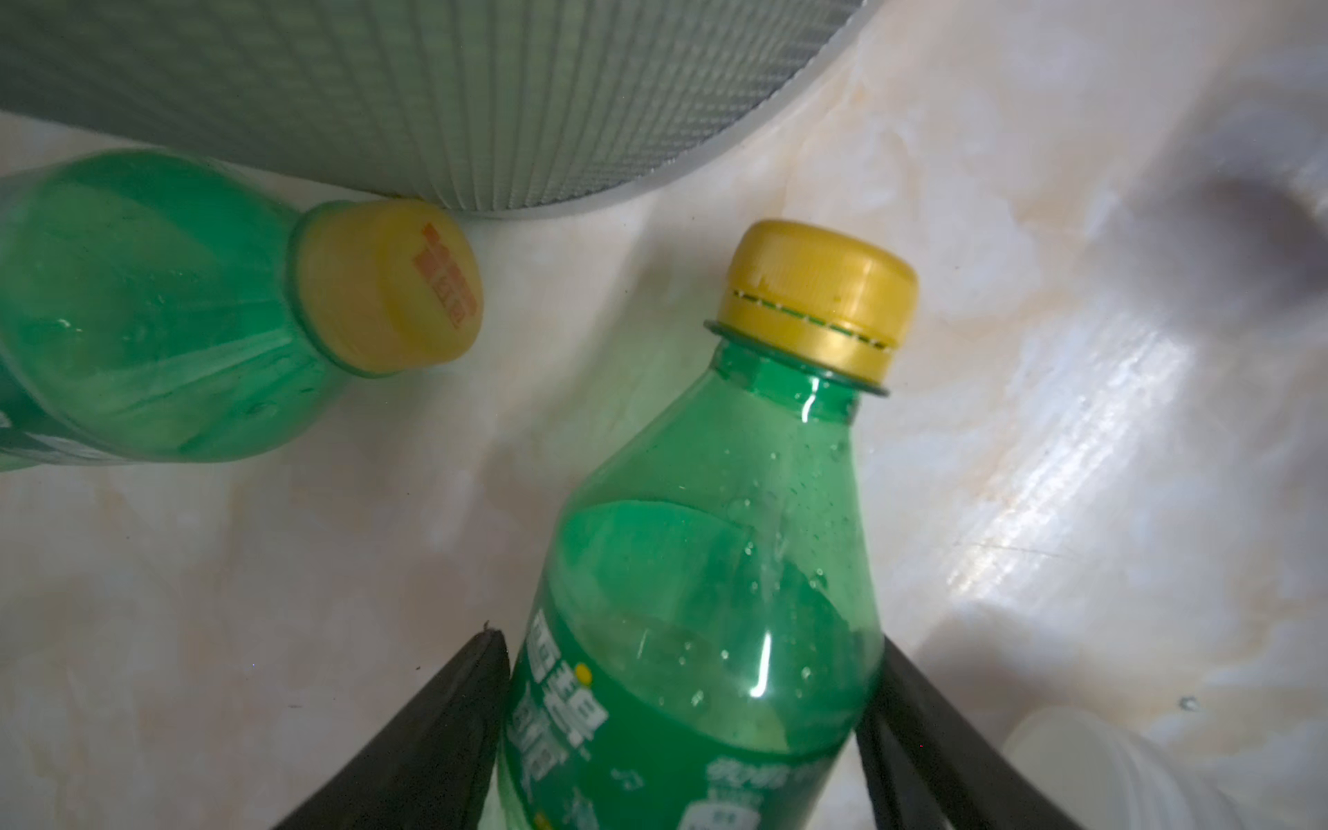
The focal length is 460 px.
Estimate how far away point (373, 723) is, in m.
0.154
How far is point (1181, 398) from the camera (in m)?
0.097
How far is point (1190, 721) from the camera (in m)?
0.105
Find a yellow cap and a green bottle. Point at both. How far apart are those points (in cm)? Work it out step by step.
Yellow cap: at (823, 295), depth ≈ 6.6 cm
Green bottle: at (196, 309), depth ≈ 8.3 cm
Offset in the image plane ≈ 10.7 cm
Depth offset = 8.3 - 6.6 = 1.7 cm
Distance = √(offset in the image plane² + depth offset²) = √(10.7² + 1.7²) = 10.8 cm
